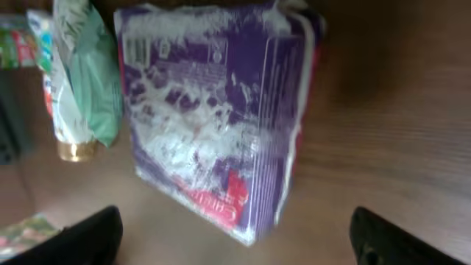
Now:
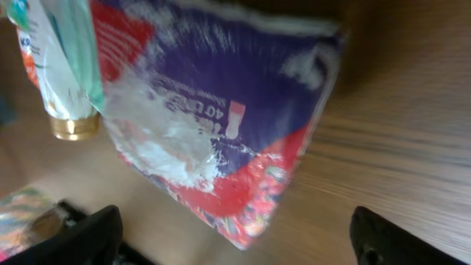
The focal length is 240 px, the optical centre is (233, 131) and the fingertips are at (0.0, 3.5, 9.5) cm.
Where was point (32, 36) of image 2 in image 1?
[52, 79]
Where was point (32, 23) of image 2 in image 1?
[53, 69]
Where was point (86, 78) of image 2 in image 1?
[87, 109]
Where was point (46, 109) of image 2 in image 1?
[56, 135]
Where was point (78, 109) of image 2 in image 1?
[80, 135]
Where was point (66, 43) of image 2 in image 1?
[74, 84]
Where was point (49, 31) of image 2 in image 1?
[64, 75]
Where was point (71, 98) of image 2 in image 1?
[76, 126]
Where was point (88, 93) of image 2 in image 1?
[88, 121]
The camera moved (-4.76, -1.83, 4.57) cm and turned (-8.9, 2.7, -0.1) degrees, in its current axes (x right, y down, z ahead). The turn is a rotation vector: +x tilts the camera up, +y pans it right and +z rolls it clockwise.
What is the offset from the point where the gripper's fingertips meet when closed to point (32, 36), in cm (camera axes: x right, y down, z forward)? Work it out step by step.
Match in image 1: (52, 79)
Lens distortion: small
Without the rotation = (52, 79) rotated by (8.9, -2.7, 0.1) degrees = (24, 35)
Shift in x = 24 - 32 = -8 px, too small to triangulate
Depth ≈ 19.7 cm
Right of the camera ≈ -16.7 cm
Down from the camera ≈ -7.9 cm
Offset = (right, down, depth) - fingertips = (-16.7, -7.9, 19.7) - (0.0, 3.5, 9.5) = (-16.7, -11.4, 10.2) cm
If I closed now, would that point be between the fingertips? no
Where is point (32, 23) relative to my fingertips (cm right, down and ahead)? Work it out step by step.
Match in image 1: (53, 69)
Lens distortion: small
Without the rotation = (53, 69) rotated by (8.9, -2.7, 0.1) degrees = (24, 23)
Shift in x = 24 - 32 = -8 px, too small to triangulate
Depth ≈ 19.1 cm
Right of the camera ≈ -16.2 cm
Down from the camera ≈ -8.7 cm
Offset = (right, down, depth) - fingertips = (-16.2, -8.7, 19.1) - (0.0, 3.5, 9.5) = (-16.2, -12.2, 9.6) cm
If I closed now, would that point be between the fingertips? no
